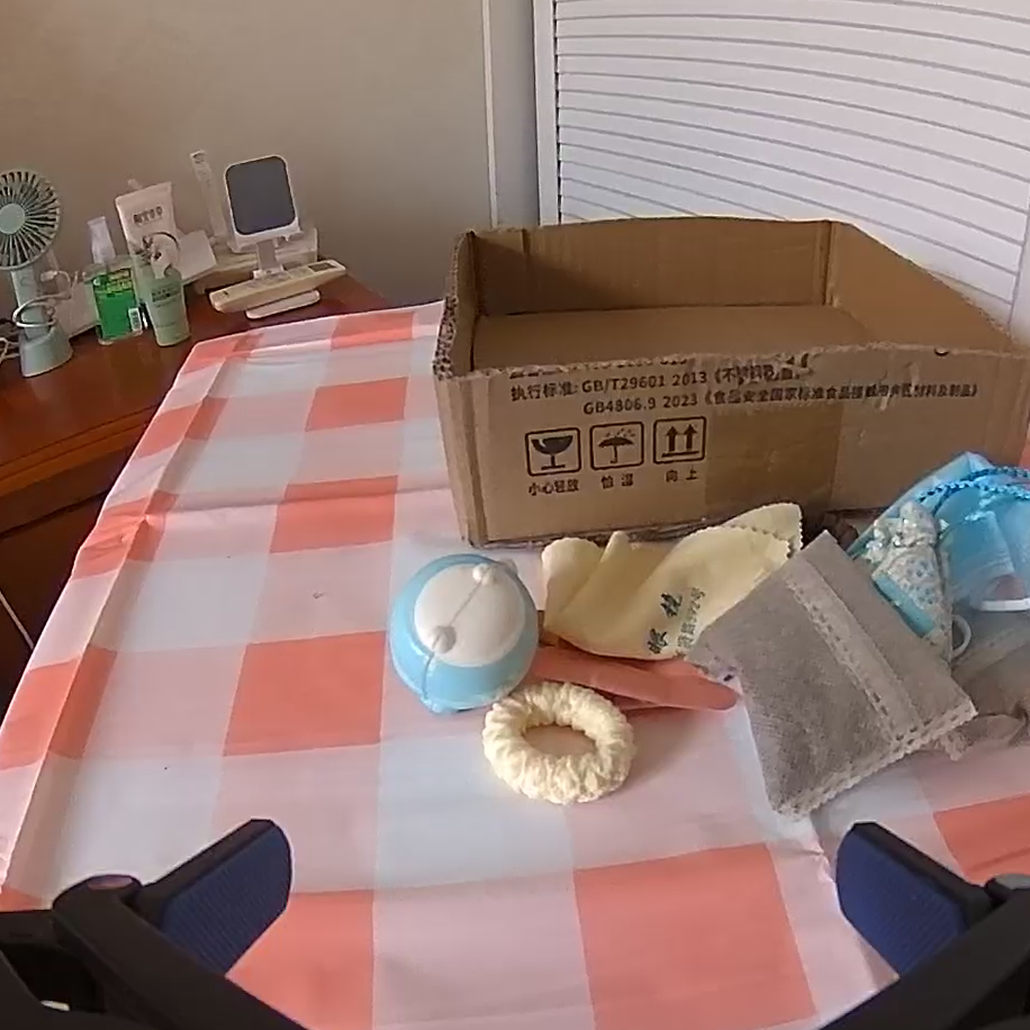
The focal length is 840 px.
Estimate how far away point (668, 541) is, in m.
0.342
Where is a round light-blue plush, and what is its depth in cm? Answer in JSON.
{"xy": [463, 633], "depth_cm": 23.9}
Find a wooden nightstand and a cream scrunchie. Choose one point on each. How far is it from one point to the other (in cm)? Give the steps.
Wooden nightstand: at (44, 404), depth ≈ 63.8 cm
Cream scrunchie: at (559, 742), depth ≈ 26.4 cm
Offset across the image ≈ 52.9 cm
Depth offset = 63.8 - 26.4 = 37.4 cm
Total distance = √(offset across the image² + depth offset²) = √(52.9² + 37.4²) = 64.8 cm
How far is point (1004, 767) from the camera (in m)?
0.246
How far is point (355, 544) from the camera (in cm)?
35.1
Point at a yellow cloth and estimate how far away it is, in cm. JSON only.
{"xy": [662, 581], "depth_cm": 29.7}
